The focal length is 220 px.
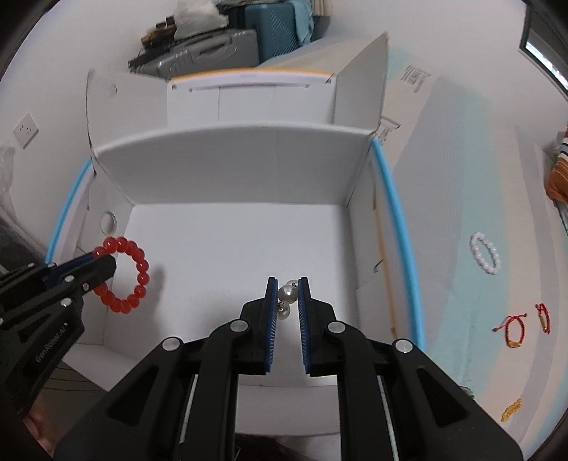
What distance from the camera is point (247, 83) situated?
1.120 feet

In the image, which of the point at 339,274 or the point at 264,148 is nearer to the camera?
the point at 264,148

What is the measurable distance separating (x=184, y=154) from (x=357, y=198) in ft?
0.658

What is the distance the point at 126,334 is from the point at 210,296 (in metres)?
0.134

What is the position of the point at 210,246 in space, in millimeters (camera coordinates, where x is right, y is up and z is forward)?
(-98, -19, 256)

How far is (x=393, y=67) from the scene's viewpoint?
0.628m

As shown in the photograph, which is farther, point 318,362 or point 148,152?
point 148,152

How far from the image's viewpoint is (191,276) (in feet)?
0.778

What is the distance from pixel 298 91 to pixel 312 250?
305mm

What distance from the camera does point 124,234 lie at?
0.260 metres

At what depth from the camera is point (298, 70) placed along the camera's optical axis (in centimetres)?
34.0

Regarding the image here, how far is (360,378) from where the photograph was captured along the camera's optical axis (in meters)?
0.049

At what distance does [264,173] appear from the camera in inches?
9.34

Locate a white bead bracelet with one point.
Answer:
[485,253]

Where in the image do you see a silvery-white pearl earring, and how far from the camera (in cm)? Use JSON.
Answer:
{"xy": [286, 295], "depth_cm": 11.7}

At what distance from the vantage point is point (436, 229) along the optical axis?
277mm

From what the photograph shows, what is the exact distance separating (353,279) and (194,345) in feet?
0.667

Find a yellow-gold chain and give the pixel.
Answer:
[511,410]

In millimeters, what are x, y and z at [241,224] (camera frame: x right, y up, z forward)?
(-62, 8, 271)

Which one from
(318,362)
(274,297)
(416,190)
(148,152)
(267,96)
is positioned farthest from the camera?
(267,96)

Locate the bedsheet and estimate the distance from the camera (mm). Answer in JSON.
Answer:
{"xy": [461, 184], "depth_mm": 335}

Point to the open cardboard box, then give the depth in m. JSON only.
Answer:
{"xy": [227, 167], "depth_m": 0.227}
